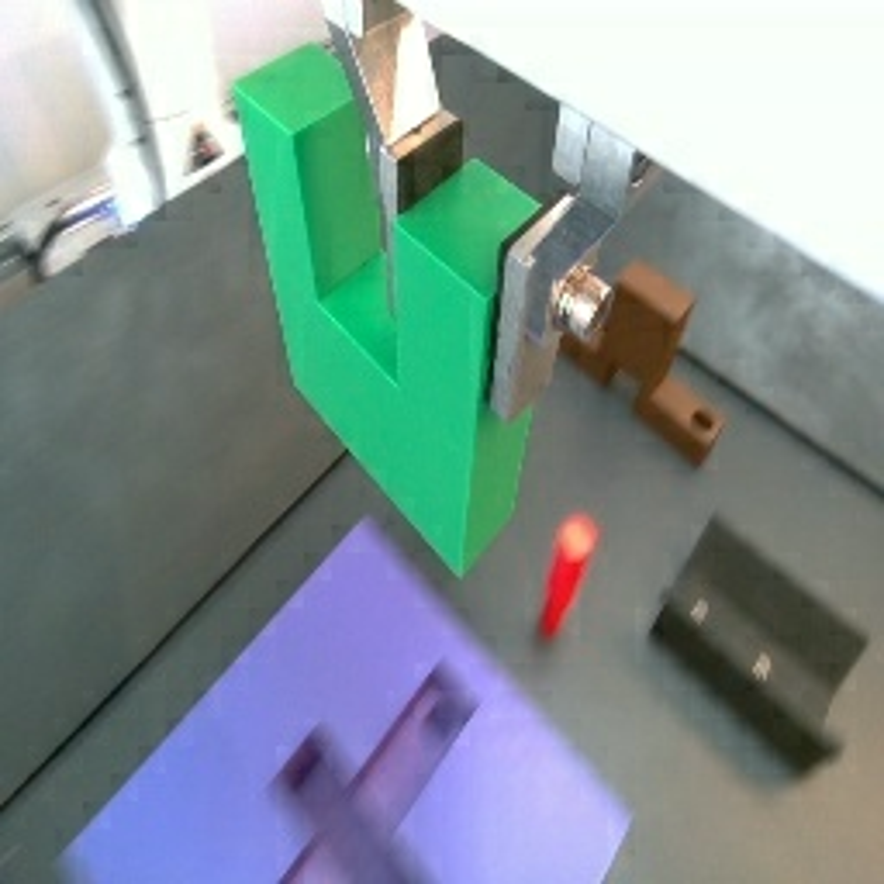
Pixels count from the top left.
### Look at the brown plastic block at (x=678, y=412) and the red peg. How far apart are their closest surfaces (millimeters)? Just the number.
177

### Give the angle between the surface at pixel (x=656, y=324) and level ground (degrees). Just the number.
90

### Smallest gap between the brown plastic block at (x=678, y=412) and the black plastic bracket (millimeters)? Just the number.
63

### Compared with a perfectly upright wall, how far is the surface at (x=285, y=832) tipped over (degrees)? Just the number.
88

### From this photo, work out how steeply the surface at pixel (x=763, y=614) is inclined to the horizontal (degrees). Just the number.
51

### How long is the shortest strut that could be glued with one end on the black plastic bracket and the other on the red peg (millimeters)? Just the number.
64

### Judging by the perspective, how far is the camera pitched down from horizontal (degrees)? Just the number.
52

